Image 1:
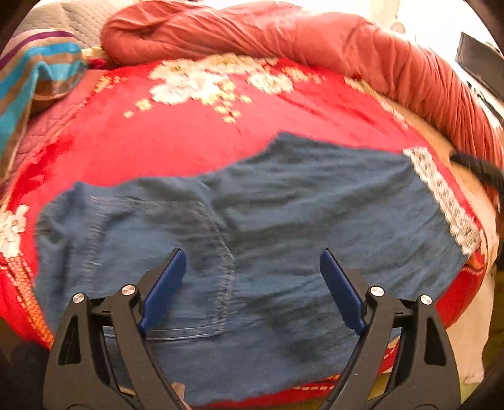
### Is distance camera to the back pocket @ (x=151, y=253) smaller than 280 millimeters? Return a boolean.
True

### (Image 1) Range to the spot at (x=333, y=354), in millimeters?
Approx. 93 millimeters.

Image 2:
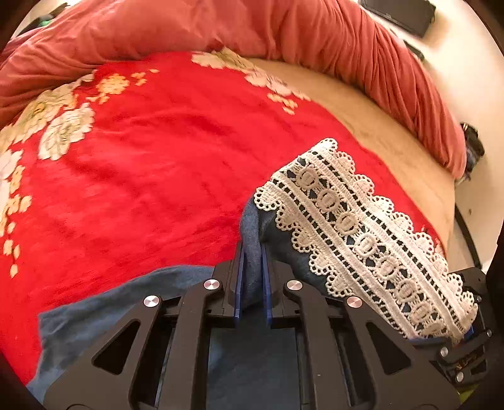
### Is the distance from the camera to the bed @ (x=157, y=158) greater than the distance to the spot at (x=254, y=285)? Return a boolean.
True

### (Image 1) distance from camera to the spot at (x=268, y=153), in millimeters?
Approx. 192 millimeters.

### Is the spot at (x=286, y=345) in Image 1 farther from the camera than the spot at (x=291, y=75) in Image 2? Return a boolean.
False

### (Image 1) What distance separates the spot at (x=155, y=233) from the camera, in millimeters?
Approx. 129 millimeters.

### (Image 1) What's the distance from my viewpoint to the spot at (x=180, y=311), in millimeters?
Approx. 97 millimeters.

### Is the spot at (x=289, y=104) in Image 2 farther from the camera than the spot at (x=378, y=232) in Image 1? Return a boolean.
True

